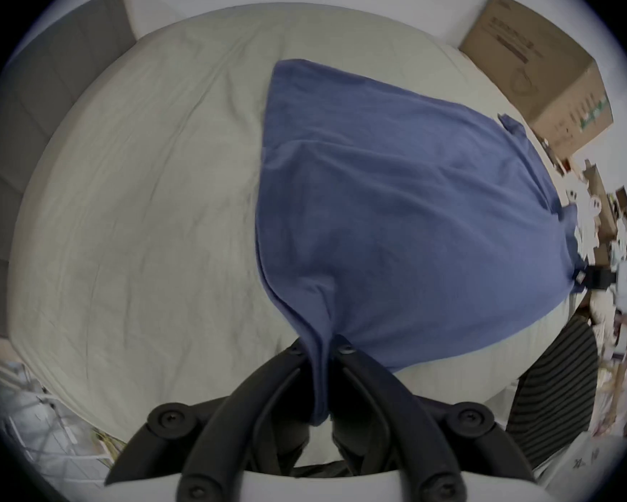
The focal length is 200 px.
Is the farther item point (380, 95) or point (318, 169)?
point (380, 95)

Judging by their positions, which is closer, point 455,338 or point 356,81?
point 455,338

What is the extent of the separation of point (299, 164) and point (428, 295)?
14.4 cm

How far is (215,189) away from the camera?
13.7 centimetres

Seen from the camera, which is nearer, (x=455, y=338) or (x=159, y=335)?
(x=159, y=335)

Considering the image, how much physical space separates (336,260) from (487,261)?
15.5cm

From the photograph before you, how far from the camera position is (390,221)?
150 millimetres

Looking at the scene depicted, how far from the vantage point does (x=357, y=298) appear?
13.3cm

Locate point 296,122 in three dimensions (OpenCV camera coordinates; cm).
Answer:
(-1.7, -11.9, 16.6)

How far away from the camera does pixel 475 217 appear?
0.163m

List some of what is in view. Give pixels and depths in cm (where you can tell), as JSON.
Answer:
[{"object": "striped garment", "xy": [557, 384]}, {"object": "shirt", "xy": [403, 207], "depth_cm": 15.3}]

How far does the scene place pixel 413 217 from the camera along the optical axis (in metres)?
0.152

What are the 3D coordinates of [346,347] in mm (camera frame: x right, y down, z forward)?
(15, 45, 88)

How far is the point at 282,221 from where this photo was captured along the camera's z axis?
140mm

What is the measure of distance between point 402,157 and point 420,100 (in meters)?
0.137

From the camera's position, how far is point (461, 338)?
13.7 cm

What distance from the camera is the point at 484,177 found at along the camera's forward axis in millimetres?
177

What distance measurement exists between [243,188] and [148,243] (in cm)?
8.4
